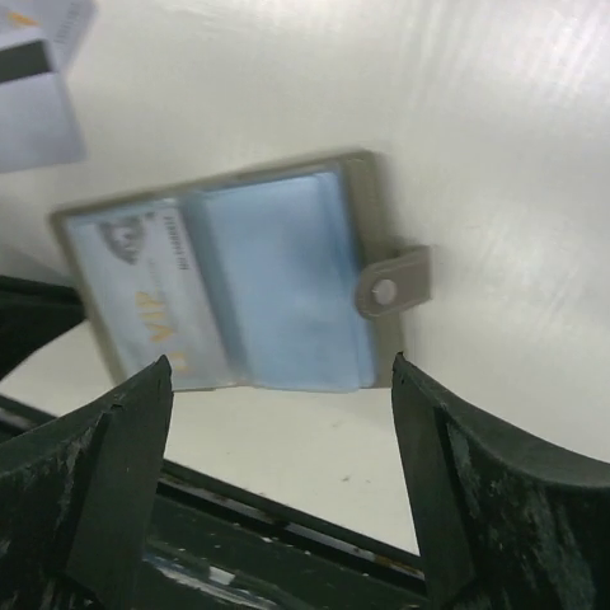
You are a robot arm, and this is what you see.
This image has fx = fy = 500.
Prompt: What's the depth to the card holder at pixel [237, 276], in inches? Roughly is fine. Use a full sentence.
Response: The card holder at pixel [237, 276] sits 8 inches from the camera.

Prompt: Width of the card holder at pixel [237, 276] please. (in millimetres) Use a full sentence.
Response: The width across the card holder at pixel [237, 276] works out to 95 millimetres.

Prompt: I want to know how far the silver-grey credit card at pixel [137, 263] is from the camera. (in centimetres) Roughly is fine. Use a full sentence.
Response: In camera coordinates, the silver-grey credit card at pixel [137, 263] has a depth of 23 centimetres.

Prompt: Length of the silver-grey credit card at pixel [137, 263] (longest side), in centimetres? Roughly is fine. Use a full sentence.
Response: At its longest, the silver-grey credit card at pixel [137, 263] measures roughly 9 centimetres.

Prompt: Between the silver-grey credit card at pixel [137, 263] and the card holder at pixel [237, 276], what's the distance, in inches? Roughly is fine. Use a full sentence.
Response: The silver-grey credit card at pixel [137, 263] and the card holder at pixel [237, 276] sit about 2 inches from each other.

